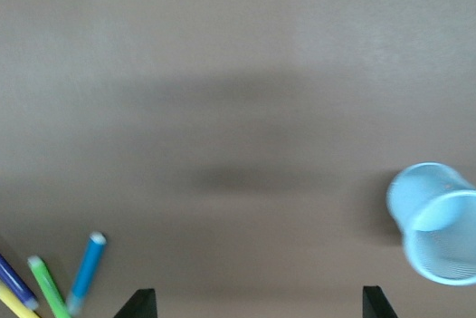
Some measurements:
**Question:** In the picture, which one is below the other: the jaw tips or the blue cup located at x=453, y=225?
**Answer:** the jaw tips

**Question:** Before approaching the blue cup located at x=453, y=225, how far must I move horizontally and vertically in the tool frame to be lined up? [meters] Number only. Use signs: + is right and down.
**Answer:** [+0.196, +0.028]

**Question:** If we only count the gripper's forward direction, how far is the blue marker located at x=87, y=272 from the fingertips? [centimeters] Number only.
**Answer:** 28.4

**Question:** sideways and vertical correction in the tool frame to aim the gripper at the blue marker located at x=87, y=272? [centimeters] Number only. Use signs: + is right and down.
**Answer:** [-24.5, +11.3]

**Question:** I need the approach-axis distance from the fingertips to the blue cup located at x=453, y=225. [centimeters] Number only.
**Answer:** 20.7

